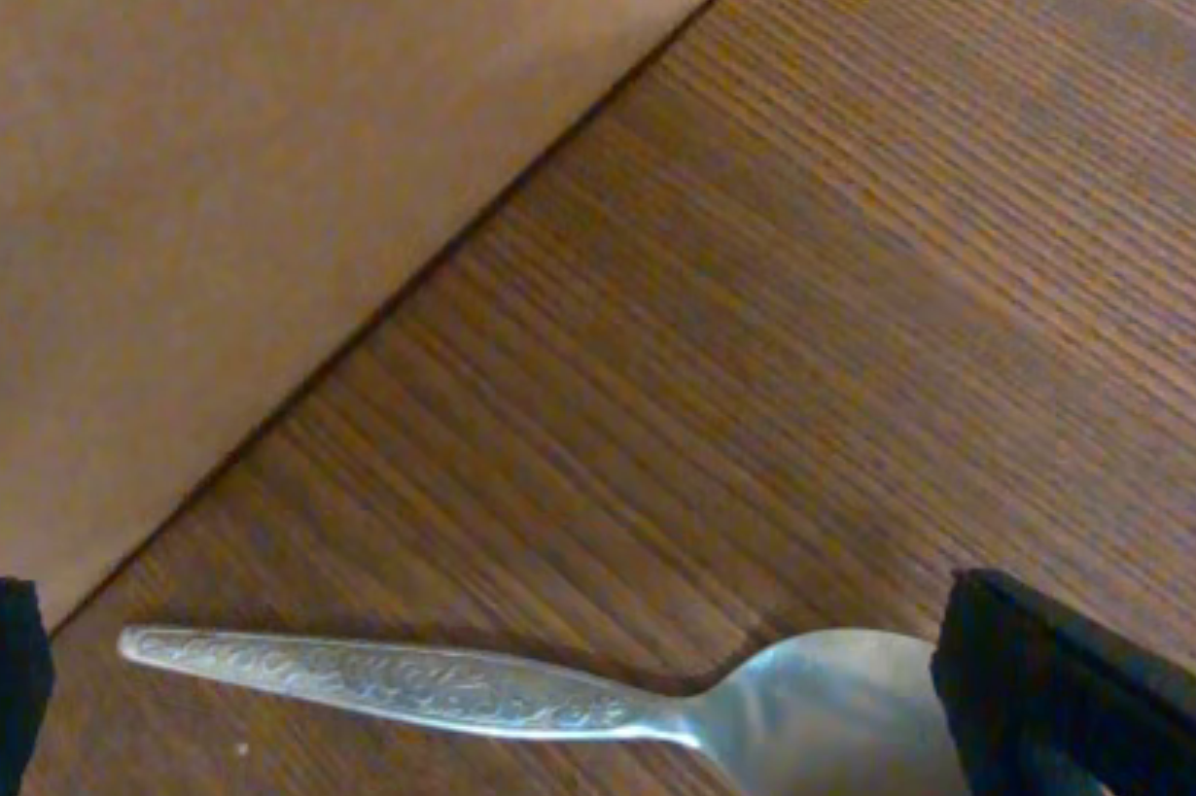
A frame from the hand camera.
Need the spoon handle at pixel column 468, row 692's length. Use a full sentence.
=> The estimate for the length of the spoon handle at pixel column 468, row 692 is 88 millimetres.
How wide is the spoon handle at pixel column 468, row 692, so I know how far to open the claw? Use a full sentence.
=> The spoon handle at pixel column 468, row 692 measures 10 millimetres across.
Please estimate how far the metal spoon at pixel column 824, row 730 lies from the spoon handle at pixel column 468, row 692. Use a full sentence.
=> The metal spoon at pixel column 824, row 730 and the spoon handle at pixel column 468, row 692 sit about 52 millimetres from each other.
